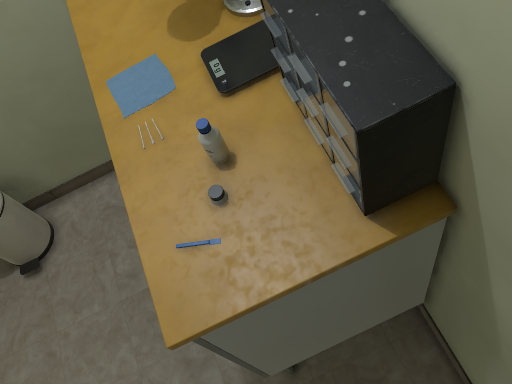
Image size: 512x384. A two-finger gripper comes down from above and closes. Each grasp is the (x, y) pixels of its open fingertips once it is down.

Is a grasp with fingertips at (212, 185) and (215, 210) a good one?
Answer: Yes

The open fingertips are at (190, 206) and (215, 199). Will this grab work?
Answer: No

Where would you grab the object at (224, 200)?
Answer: [[208, 204], [230, 189]]

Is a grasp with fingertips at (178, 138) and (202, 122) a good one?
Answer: No

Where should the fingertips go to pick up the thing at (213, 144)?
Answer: [[197, 143], [220, 125]]

